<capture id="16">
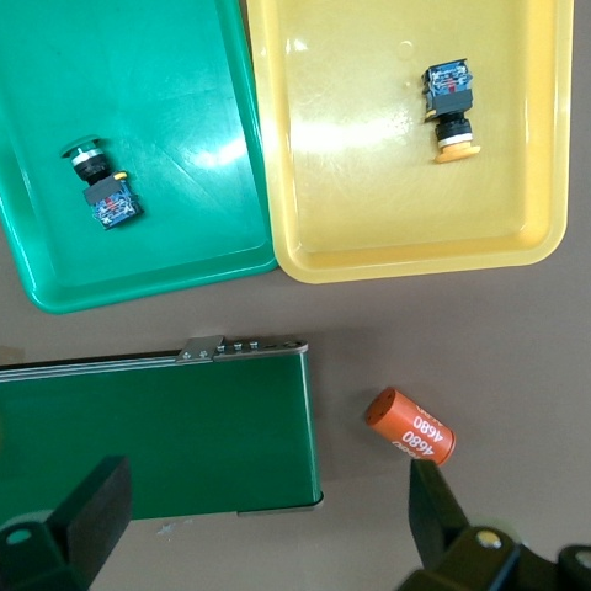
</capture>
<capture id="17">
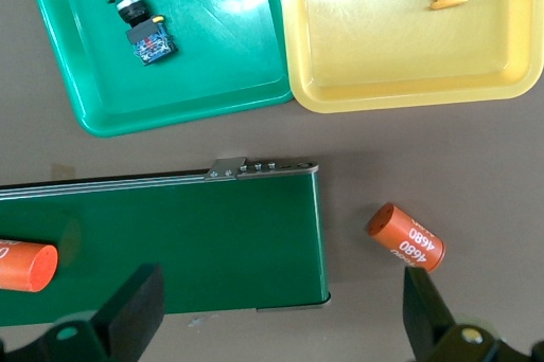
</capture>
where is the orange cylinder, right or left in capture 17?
right
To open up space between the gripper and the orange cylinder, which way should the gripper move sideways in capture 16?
left
